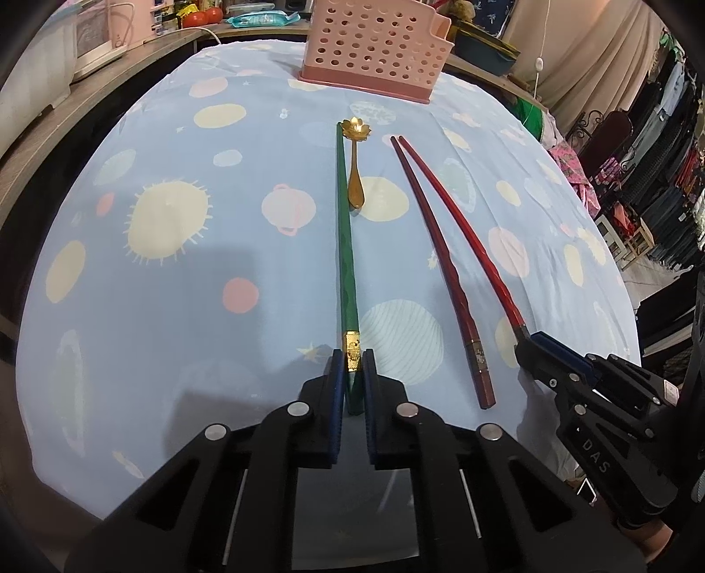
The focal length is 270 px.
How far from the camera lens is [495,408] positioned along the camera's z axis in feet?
0.426

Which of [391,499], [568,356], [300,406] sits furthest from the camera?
[568,356]

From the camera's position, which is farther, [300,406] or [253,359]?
[253,359]

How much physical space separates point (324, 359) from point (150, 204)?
156mm

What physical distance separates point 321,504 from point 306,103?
322 mm

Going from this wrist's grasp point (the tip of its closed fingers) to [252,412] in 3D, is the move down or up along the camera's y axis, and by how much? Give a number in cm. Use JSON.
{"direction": "down", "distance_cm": 2.2}

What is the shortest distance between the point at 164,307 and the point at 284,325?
0.067m

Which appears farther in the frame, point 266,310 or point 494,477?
point 266,310

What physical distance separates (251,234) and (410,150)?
0.545 ft

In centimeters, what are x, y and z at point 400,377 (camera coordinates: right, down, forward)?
(2.4, 4.6, 12.9)

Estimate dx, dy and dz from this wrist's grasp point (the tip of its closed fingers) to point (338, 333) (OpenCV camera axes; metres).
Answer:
(-0.007, -0.011, 0.003)

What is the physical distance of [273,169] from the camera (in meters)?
0.178

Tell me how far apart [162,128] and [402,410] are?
11.65 inches

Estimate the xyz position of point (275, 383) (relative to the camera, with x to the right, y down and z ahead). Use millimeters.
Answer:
(-36, 45, 115)

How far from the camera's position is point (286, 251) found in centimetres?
14.9

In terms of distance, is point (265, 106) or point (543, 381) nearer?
point (543, 381)

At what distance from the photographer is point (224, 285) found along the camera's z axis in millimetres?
131

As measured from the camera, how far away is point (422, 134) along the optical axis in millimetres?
249

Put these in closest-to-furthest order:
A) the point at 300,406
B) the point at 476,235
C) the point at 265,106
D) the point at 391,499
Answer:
the point at 300,406
the point at 391,499
the point at 476,235
the point at 265,106

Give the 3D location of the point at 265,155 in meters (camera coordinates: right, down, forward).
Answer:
(-0.068, -0.100, 0.183)

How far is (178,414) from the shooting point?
96 mm

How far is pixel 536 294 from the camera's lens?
180 mm

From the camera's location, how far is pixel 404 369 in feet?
0.432

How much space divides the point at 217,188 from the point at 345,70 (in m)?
0.236

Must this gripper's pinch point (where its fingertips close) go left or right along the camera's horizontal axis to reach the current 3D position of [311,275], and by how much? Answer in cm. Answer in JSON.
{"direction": "left", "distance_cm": 2.2}

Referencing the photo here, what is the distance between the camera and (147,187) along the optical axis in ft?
0.484

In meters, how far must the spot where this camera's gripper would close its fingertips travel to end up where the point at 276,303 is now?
0.047
